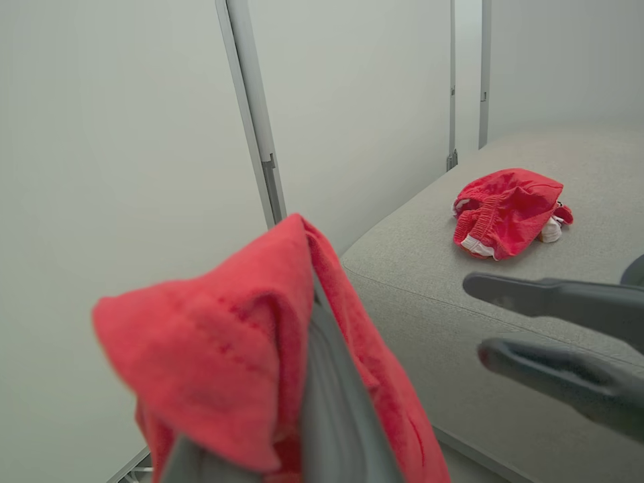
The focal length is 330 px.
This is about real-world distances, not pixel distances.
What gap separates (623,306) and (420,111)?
130.6 cm

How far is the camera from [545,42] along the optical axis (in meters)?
1.162

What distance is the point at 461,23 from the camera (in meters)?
1.337

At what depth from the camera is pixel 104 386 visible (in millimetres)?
515

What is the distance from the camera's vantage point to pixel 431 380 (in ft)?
1.616

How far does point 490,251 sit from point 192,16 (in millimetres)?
601

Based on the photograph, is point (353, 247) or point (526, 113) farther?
point (526, 113)

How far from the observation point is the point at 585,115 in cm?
118.1

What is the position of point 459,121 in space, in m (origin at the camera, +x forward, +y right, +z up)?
(1.546, 0.619, 0.550)

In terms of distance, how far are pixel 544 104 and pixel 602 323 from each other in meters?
1.430

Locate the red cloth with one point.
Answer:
(235, 335)

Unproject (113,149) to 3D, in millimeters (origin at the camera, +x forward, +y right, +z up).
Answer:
(466, -319, 140)

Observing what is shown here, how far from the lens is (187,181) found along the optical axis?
1.881ft

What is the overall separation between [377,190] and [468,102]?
2.321ft

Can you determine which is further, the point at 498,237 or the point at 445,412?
the point at 445,412

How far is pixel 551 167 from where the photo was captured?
72.1 cm

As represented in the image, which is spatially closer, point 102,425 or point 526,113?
point 102,425

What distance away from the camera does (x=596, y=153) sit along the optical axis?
0.742 m
